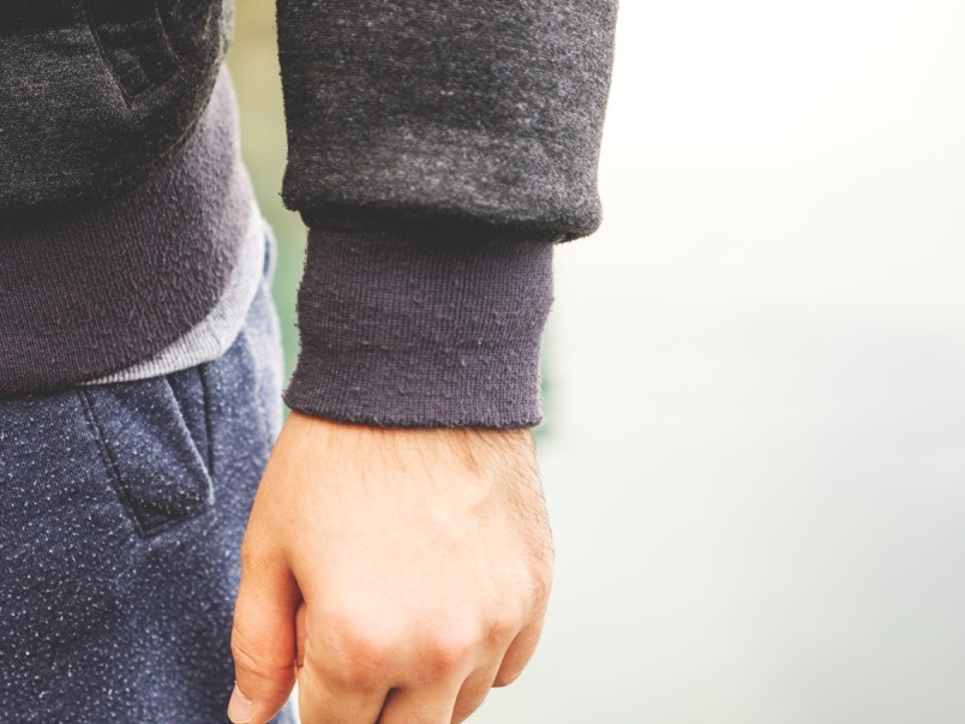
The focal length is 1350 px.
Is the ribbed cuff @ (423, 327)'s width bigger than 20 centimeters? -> no
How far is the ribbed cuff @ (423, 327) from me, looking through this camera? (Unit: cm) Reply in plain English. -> The estimated depth of the ribbed cuff @ (423, 327) from the camera is 42.3 centimeters.
